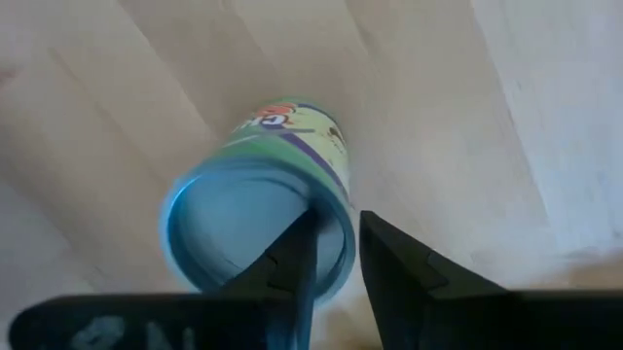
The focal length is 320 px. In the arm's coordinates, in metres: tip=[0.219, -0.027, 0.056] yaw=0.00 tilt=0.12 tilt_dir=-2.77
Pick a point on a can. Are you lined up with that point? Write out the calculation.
Can: pixel (259, 210)
Where the gripper would land: (344, 227)
Gap right in the picture ~ -0.028 m
Gap up in the picture ~ 0.007 m
Picture right, in the arm's axes = (cos(yaw), sin(yaw)) = (cos(0.00), sin(0.00)) = (1.000, 0.000)
Picture up, in the arm's axes = (-sin(yaw), cos(yaw)) = (0.000, 1.000)
Move = gap right * picture right + gap up * picture up = -0.028 * (1.000, 0.000) + 0.007 * (0.000, 1.000) = (-0.028, 0.007) m
Goal = tip + move = (0.219, -0.027) + (-0.028, 0.007) = (0.191, -0.020) m
Length of the move = sqrt((-0.028)**2 + 0.007**2) = 0.029 m
Lined up (within 0.02 m)? 0.029 >= 0.02, so no
